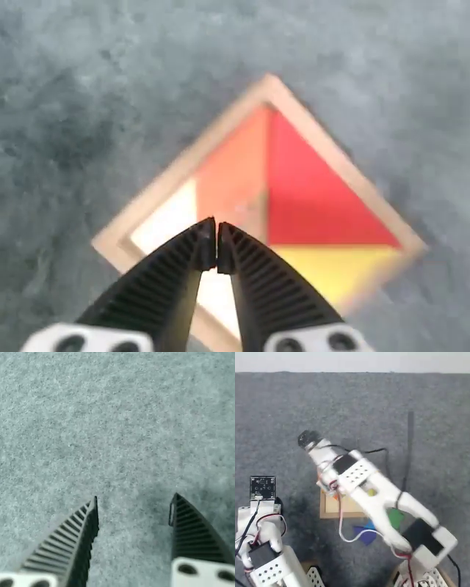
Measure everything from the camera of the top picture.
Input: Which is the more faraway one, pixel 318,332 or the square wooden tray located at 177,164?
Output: square wooden tray located at 177,164
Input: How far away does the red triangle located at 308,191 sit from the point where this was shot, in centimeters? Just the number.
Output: 16.2
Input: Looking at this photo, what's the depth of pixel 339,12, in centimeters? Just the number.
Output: 15.7
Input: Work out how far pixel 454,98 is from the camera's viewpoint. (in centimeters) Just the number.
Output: 16.6
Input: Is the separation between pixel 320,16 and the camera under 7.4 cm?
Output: No
